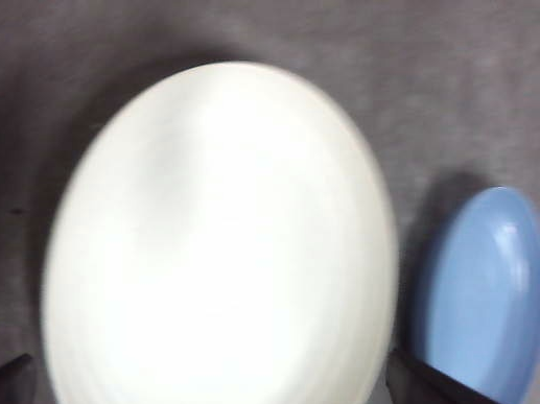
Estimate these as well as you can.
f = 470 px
Prompt: which way does the blue plate at 475,329 need to move to get to the white plate at 220,291? left or right?
Response: left

Prompt: which direction in depth does the white plate at 220,291 travel to get to the blue plate at 475,329: farther from the camera or closer to it?
Response: farther

